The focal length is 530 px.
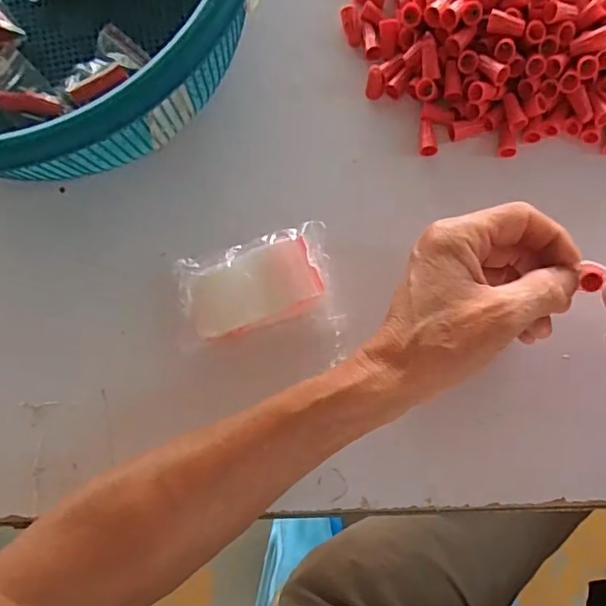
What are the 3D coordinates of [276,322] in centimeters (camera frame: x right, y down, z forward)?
(-1.6, 1.4, 34.4)

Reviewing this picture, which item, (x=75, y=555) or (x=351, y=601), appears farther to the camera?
(x=351, y=601)

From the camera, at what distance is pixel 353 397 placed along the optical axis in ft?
0.874

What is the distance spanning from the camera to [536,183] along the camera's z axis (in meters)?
0.352

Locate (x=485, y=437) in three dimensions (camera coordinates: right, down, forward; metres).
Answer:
(0.117, 0.086, 0.321)

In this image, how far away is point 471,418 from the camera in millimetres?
325

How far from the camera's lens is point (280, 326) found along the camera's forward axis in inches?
13.53

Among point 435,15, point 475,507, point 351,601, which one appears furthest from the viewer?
point 351,601

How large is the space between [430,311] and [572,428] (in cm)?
14.2

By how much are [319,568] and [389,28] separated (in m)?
0.405

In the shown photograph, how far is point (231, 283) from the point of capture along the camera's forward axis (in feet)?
1.137

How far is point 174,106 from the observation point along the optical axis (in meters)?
0.329

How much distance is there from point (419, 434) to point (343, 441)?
0.065 m

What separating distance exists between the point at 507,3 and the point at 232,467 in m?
0.329

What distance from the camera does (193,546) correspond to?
0.924ft

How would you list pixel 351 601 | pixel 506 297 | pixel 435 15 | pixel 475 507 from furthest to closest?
pixel 351 601 > pixel 435 15 > pixel 475 507 > pixel 506 297

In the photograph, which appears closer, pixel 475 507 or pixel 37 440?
pixel 475 507

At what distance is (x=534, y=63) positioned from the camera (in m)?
0.342

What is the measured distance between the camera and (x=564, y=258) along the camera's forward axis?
28.2 centimetres

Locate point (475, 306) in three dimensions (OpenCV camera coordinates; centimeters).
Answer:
(8.6, 0.2, 25.6)

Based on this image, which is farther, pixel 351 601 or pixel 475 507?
pixel 351 601

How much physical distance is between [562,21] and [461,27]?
62mm

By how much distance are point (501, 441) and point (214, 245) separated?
228 millimetres
